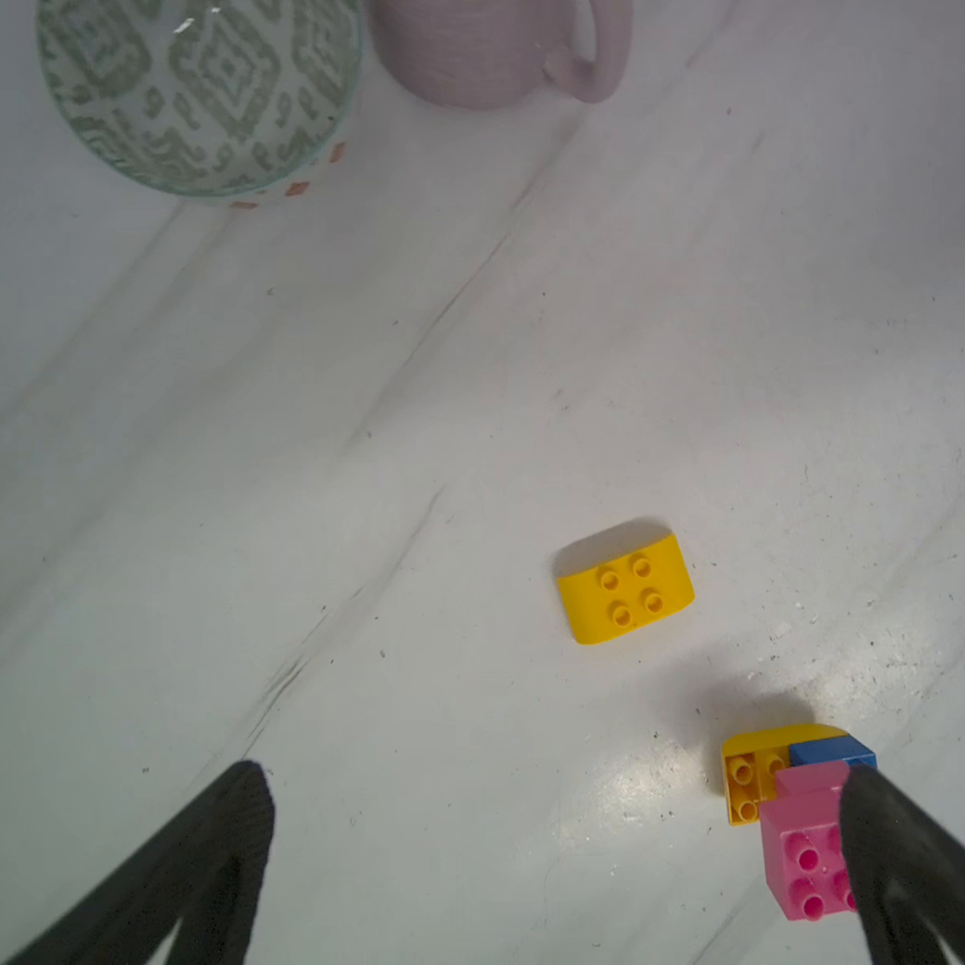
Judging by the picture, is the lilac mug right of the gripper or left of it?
left
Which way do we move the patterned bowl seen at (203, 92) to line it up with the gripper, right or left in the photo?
right
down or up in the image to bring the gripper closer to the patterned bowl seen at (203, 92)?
up
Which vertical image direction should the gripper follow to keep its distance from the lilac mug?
down
